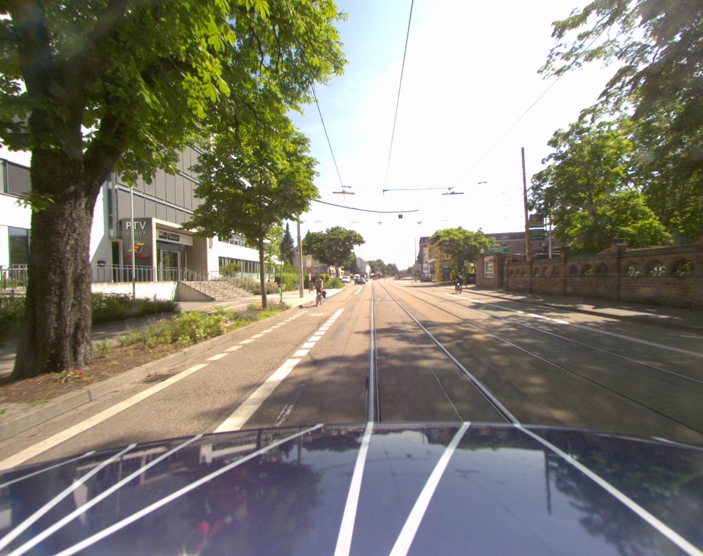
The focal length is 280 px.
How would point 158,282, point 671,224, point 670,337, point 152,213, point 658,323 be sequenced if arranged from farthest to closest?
point 671,224 > point 152,213 > point 158,282 > point 658,323 > point 670,337

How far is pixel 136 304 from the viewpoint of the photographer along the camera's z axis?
12.1 m

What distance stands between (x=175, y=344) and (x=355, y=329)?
474cm

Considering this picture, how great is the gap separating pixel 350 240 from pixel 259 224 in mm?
29912

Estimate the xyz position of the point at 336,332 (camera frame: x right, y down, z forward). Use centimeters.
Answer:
(-44, 169, 885)

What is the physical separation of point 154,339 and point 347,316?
6.79 meters

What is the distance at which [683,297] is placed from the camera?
927 centimetres

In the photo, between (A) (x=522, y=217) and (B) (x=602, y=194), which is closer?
(B) (x=602, y=194)

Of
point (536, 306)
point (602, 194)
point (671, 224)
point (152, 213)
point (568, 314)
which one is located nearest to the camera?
point (568, 314)

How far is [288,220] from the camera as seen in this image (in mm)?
14013

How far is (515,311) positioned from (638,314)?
4.10 meters

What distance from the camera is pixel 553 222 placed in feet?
58.1

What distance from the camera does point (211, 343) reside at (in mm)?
7722

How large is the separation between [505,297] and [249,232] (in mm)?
16397

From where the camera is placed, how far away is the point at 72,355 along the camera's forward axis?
4766mm

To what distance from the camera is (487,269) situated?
99.2 ft

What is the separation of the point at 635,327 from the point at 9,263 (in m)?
25.8

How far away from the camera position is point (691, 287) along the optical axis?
900 cm

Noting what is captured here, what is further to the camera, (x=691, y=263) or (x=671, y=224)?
(x=671, y=224)

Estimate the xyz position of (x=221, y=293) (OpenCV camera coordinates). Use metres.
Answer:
(-9.34, 1.14, 21.32)

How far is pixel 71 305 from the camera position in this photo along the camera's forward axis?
15.6ft

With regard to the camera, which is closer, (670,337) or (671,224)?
(670,337)

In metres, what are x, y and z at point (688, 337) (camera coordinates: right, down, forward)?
(8.97, 1.59, 6.94)
